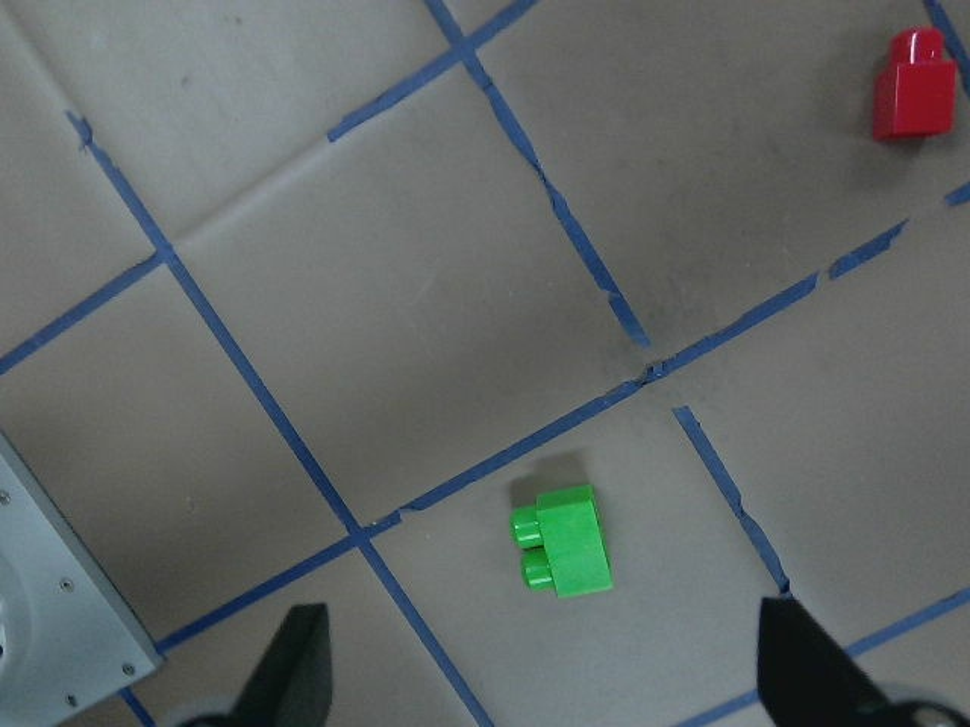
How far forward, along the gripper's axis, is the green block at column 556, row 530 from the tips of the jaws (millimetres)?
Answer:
285 mm
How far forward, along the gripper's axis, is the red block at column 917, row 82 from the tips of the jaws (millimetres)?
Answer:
243 mm
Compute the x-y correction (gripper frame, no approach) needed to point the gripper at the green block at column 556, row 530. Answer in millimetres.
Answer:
31 mm to the right and 82 mm down
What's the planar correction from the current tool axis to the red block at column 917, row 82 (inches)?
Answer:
8.7 in to the right and 7.3 in up
